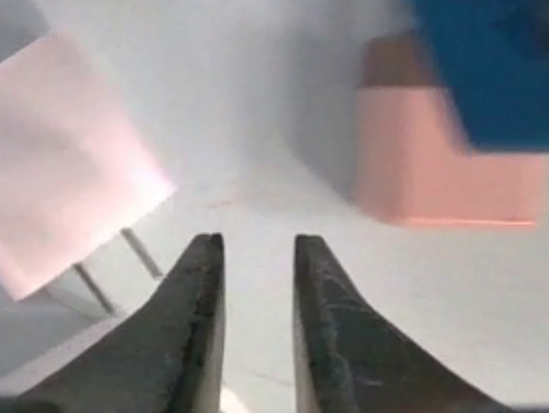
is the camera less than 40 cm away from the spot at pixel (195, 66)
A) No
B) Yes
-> B
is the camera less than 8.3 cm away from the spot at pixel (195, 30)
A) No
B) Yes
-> A
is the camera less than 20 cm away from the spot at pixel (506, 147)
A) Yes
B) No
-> A
